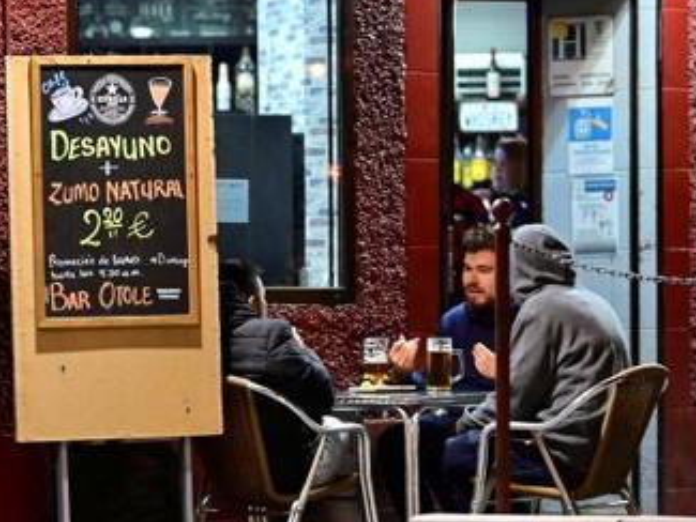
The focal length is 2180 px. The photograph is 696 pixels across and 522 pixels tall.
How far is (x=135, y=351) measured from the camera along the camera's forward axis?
24.9 feet

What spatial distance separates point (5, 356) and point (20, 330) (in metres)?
0.38

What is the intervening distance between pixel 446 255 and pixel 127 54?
5.79ft

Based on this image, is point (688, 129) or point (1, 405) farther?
point (688, 129)

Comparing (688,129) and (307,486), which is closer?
(307,486)

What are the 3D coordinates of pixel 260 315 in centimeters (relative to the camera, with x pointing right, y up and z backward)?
(-33, -20, -816)

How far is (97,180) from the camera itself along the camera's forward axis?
760 cm

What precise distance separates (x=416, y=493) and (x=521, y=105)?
3.30m

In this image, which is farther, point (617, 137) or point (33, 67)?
point (617, 137)

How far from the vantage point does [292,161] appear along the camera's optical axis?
343 inches

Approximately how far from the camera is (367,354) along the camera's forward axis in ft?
27.4

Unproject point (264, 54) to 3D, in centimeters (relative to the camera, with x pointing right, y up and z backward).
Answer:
(-33, 83, -871)

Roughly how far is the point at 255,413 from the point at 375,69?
180 cm

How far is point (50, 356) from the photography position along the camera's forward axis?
24.5 feet

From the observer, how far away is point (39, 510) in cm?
783

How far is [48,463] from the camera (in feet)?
25.7

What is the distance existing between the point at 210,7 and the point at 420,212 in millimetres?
1213

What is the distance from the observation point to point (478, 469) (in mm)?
7770

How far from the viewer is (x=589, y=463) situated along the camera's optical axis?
25.4 ft

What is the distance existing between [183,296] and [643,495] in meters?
2.99

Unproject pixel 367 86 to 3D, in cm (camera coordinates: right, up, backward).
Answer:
(8, 71, -880)
